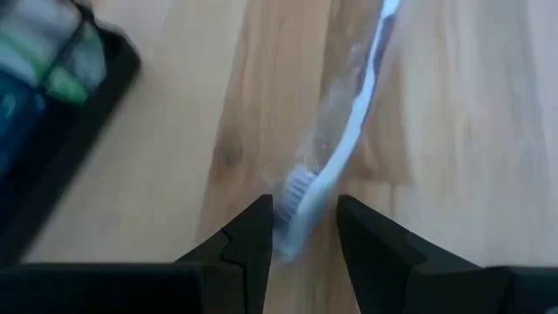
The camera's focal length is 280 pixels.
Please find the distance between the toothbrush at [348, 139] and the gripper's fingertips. 3.5cm.
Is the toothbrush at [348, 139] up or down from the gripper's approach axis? Up.
